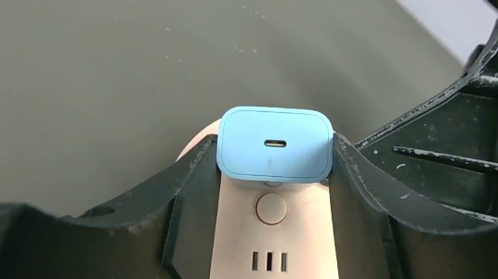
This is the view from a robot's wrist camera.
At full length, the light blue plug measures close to four centimetres.
